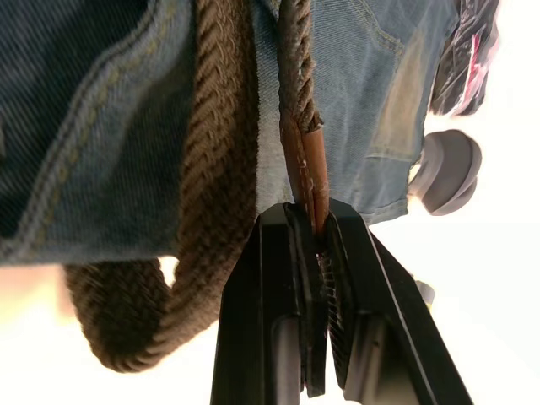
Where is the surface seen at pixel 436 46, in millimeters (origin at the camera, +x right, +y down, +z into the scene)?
(199, -183, 389)

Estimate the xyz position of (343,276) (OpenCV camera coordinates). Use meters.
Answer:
(0.014, 0.015, 0.063)

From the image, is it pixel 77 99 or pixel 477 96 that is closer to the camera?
pixel 77 99

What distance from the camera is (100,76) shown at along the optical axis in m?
0.07

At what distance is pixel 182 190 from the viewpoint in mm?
81

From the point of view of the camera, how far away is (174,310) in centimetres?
8.5

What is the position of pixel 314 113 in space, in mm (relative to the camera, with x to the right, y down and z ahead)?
(11, -21, 81)

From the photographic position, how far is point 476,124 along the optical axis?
525mm

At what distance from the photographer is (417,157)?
0.44 m

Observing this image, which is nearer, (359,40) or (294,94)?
(294,94)

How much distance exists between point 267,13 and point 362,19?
0.12m

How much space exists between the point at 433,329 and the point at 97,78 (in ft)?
0.27

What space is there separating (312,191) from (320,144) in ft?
0.04

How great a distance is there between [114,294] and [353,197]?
8.09 inches

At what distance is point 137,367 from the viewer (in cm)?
8.6

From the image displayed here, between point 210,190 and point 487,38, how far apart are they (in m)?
0.53

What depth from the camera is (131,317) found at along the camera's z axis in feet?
0.30

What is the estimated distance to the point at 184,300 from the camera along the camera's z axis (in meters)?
0.08

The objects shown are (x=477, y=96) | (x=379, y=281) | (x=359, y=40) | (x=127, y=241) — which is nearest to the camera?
(x=379, y=281)

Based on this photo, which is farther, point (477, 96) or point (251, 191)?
point (477, 96)

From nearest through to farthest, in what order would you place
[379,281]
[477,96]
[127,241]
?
[379,281] < [127,241] < [477,96]

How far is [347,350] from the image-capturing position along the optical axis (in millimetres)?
62

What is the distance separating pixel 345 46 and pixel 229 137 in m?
0.14
